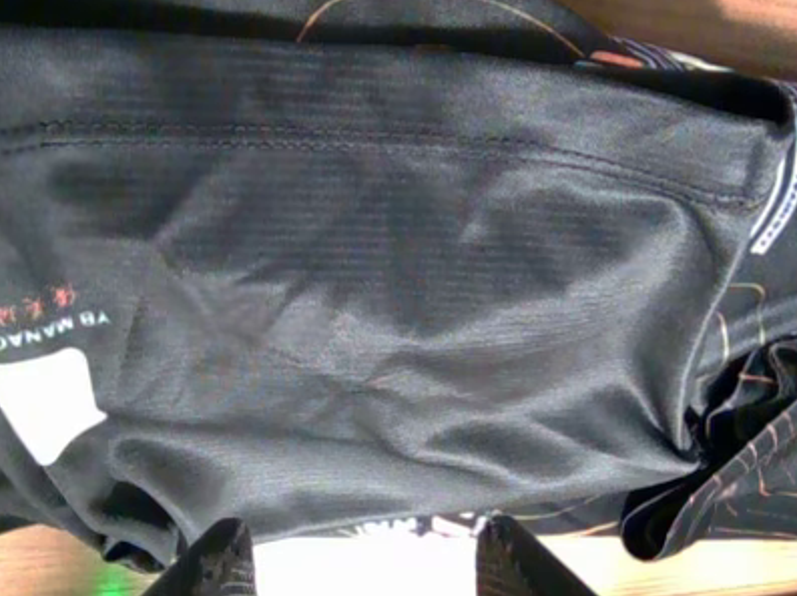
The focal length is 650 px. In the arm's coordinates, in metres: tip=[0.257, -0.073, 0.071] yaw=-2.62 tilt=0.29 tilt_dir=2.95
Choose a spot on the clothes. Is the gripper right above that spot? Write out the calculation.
Clothes: pixel (362, 302)
Where the gripper would land: (293, 267)
Error right in the picture ≈ 0.016 m
Error up in the picture ≈ -0.010 m
Picture right, in the arm's axes = (cos(yaw), sin(yaw)) = (cos(-2.62), sin(-2.62)) = (-0.867, -0.498)
Picture up, in the arm's axes = (-sin(yaw), cos(yaw)) = (0.498, -0.867)
Move = error right × picture right + error up × picture up = 0.016 × (-0.867, -0.498) + (-0.010) × (0.498, -0.867) = (-0.019, 0.001) m
Goal = tip + move = (0.257, -0.073) + (-0.019, 0.001) = (0.238, -0.072) m
Length of the move = √((-0.019)² + 0.001²) = 0.019 m
Lined up (within 0.02 m)? 0.019 < 0.02, so yes
